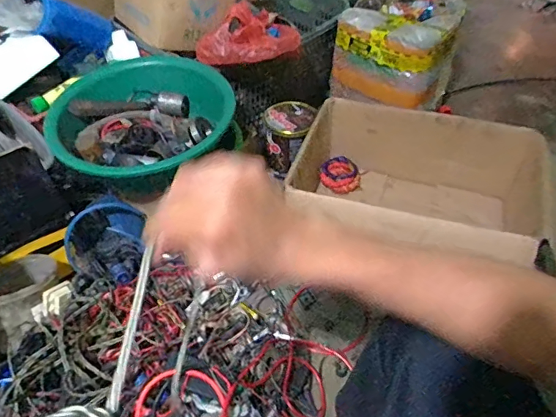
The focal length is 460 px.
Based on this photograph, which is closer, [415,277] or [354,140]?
[415,277]

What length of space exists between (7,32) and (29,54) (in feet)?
0.26

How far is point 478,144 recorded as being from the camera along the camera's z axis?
1.04 meters

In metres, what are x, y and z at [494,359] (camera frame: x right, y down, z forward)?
(0.169, 0.117, 0.358)

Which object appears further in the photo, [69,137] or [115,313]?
[69,137]

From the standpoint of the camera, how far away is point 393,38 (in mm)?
1127

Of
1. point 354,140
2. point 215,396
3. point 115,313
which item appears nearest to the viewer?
point 215,396

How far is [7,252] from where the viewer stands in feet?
2.94

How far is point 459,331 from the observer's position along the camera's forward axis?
35.7 centimetres

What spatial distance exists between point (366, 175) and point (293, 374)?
0.56 meters

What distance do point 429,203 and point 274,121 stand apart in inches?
17.50

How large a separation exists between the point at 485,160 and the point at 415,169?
0.590ft

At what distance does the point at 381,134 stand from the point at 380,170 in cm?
13.8

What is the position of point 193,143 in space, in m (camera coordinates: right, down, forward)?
(-0.169, -0.129, 0.925)

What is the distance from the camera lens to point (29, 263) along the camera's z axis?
3.033ft

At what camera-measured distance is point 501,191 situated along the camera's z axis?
1.09m

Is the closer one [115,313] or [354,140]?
[115,313]

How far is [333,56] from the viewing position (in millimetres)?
1291

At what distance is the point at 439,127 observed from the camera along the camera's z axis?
3.455 feet

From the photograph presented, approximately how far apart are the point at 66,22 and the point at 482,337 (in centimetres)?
107.7

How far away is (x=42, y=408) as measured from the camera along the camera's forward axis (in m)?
0.75

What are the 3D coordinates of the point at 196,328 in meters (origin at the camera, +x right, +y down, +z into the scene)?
(-0.149, 0.220, 0.850)

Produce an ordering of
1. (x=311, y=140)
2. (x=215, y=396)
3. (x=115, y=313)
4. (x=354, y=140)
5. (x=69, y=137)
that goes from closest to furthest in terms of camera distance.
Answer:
(x=215, y=396) → (x=115, y=313) → (x=69, y=137) → (x=311, y=140) → (x=354, y=140)
